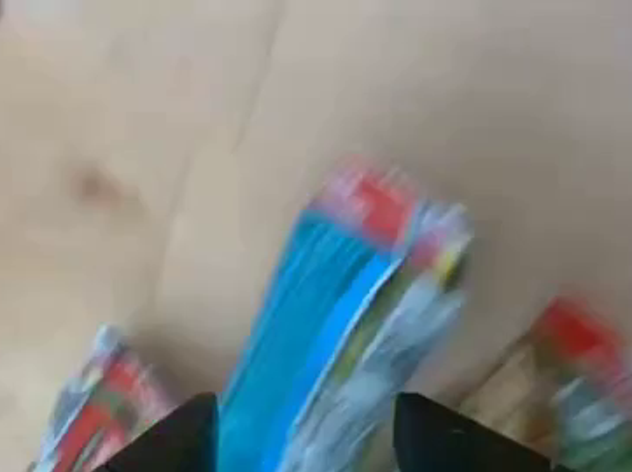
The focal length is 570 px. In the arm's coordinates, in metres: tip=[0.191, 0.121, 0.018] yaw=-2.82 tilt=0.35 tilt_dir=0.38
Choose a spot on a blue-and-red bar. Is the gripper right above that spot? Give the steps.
Blue-and-red bar: at (340, 367)
Going straight down, the gripper lands at: (320, 392)
Gap right in the image ≈ 0.003 m
Gap up in the image ≈ 0.005 m
Image right, in the arm's axes = (cos(yaw), sin(yaw)) = (cos(-2.82), sin(-2.82)) = (-0.949, -0.316)
Image up, in the arm's axes = (-sin(yaw), cos(yaw)) = (0.316, -0.949)
Move = gap right · image right + gap up · image up = 0.003 · (-0.949, -0.316) + 0.005 · (0.316, -0.949) = (-0.001, -0.006) m
Target = tip + move = (0.191, 0.121) + (-0.001, -0.006) = (0.190, 0.115) m
Distance to move = √((-0.001)² + (-0.006)²) = 0.006 m
Lined up (within 0.02 m)? 0.006 < 0.02, so yes
